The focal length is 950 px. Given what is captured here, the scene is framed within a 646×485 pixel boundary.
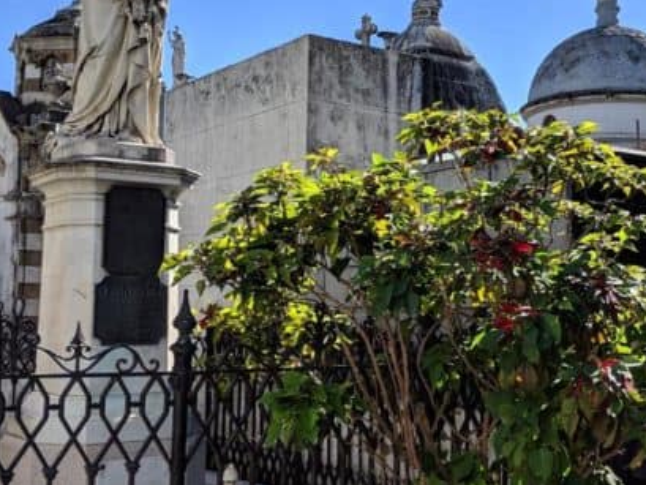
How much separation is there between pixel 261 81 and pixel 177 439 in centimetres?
928

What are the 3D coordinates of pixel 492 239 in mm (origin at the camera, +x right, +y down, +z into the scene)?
(661, -12, 3672)

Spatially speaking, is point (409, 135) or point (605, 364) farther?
point (409, 135)

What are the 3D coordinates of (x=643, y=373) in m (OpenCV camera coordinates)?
(1.27, 0.52, 3.68)

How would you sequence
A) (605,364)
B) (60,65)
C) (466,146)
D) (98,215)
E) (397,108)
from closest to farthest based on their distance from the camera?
(605,364) → (466,146) → (98,215) → (397,108) → (60,65)

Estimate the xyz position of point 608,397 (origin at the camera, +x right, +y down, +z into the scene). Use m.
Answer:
(1.08, 0.58, 3.53)

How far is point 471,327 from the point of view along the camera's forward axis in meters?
4.15

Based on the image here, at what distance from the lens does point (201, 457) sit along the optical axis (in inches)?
271

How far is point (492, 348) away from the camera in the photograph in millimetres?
3576

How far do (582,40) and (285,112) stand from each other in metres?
10.1

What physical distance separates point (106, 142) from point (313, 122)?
19.4ft

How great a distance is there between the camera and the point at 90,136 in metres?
6.52

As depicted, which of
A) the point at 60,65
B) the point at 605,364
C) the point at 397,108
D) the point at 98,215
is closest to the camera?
the point at 605,364

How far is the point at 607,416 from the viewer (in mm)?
3687

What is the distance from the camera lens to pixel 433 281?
3852mm

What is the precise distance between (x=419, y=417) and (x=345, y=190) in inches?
42.8

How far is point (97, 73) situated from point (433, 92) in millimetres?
8175

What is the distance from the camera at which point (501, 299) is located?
3.69 metres

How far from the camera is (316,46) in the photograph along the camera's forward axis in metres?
12.2

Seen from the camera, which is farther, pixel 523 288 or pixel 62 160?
pixel 62 160

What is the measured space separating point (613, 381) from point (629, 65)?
1735 centimetres

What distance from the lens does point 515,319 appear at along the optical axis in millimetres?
3471

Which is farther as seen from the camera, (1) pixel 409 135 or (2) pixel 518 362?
(1) pixel 409 135
